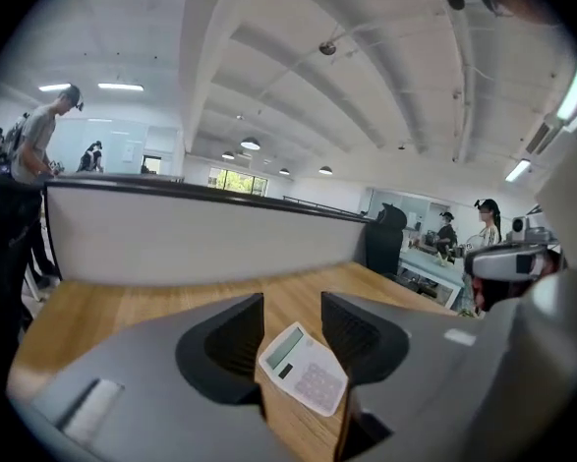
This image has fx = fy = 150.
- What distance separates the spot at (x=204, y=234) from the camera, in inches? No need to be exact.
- about 15in
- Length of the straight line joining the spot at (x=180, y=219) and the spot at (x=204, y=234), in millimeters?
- about 75mm
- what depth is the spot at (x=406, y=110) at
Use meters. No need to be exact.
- about 2.20m
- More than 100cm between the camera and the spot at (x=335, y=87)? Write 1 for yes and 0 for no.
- 1
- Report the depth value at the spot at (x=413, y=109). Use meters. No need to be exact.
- about 2.13m
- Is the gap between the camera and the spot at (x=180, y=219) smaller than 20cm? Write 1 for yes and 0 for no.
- 0
